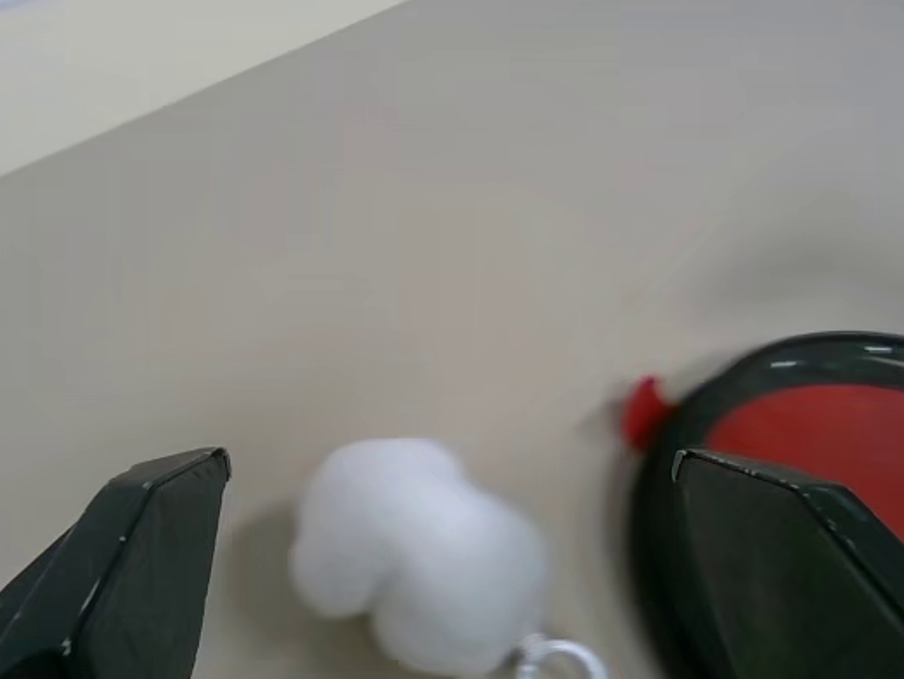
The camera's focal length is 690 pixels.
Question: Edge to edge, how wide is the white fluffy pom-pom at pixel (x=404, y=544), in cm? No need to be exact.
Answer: 4 cm.

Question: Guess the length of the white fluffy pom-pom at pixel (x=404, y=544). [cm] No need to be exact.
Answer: 7 cm.

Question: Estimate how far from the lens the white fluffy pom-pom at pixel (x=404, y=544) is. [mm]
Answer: 159 mm.

